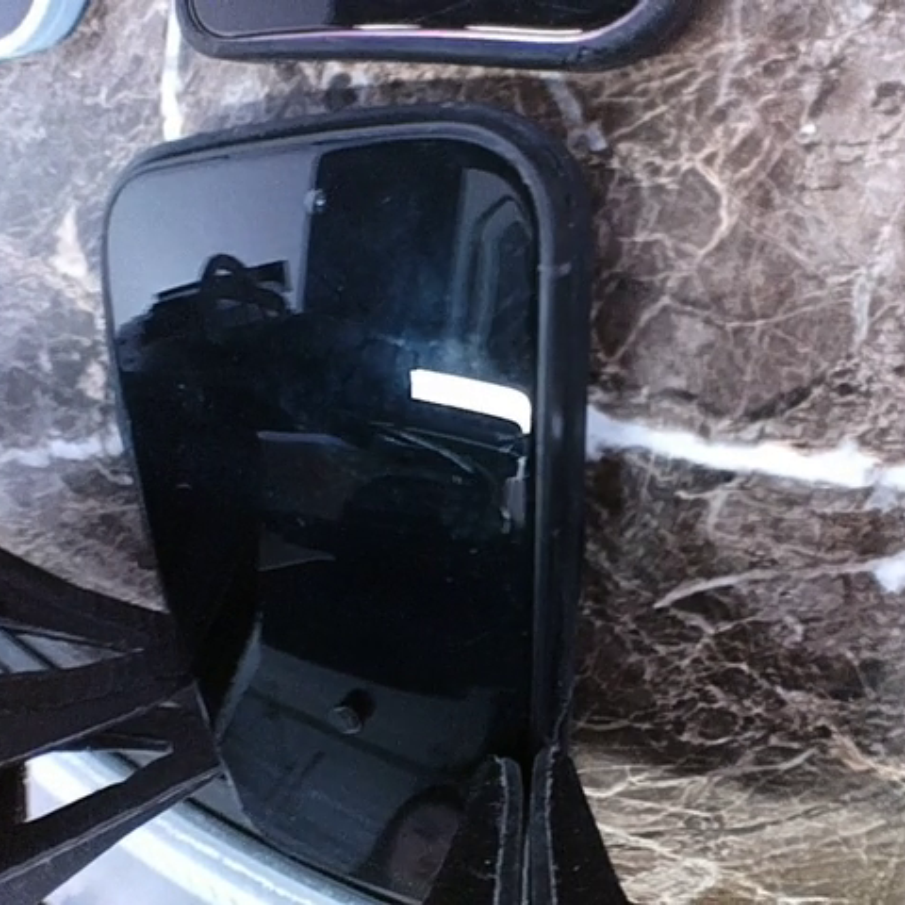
The gripper-frame move from the fingertips to the phone near [485, 32] is 0in left, 4in up and 1in forward.
